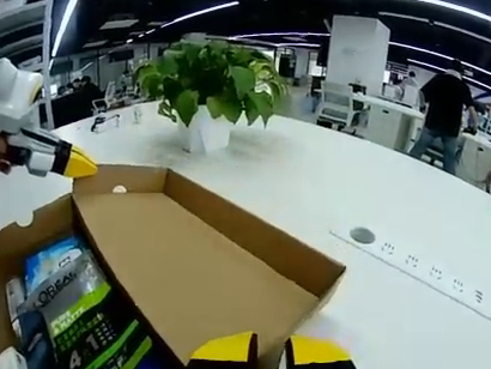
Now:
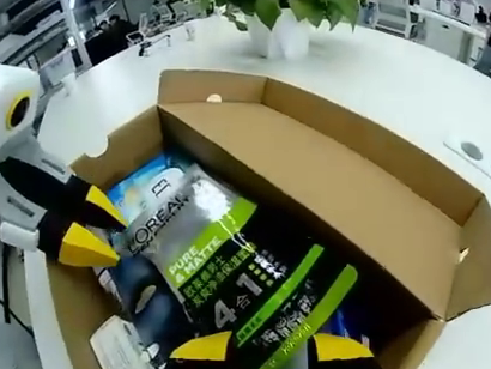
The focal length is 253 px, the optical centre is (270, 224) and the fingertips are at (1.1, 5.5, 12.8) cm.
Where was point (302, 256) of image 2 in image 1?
[126, 327]
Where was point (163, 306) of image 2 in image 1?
[43, 348]
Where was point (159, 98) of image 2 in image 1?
[73, 188]
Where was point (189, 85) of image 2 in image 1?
[98, 178]
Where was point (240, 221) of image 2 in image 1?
[99, 297]
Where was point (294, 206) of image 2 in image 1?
[124, 293]
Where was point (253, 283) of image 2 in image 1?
[94, 341]
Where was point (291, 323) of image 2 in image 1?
out of view
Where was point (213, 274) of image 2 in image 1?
[75, 332]
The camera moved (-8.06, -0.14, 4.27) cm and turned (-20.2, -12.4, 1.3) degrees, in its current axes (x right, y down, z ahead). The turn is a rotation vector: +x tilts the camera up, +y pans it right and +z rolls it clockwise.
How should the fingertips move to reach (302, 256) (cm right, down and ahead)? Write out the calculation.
Match in image 1: (126, 327)
Lens distortion: too large to triangulate
Estimated depth ~ 13.5 cm
Right of the camera = (x - centre x) * depth / focal length = (302 - 270) * 13.5 / 253 = 1.7 cm
Down from the camera = (y - centre y) * depth / focal length = (256 - 224) * 13.5 / 253 = 1.7 cm
Offset = (right, down, depth) - fingertips = (1.7, 1.7, 13.5) - (1.1, 5.5, 12.8) = (0.6, -3.8, 0.7) cm
Between the fingers? no
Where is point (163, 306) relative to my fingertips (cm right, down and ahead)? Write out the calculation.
Match in image 1: (43, 348)
Lens distortion: too large to triangulate
Estimated depth ~ 14.1 cm
Right of the camera ~ -6.6 cm
Down from the camera ~ 5.1 cm
Offset = (right, down, depth) - fingertips = (-6.6, 5.1, 14.1) - (1.1, 5.5, 12.8) = (-7.7, -0.4, 1.3) cm
Between the fingers? no
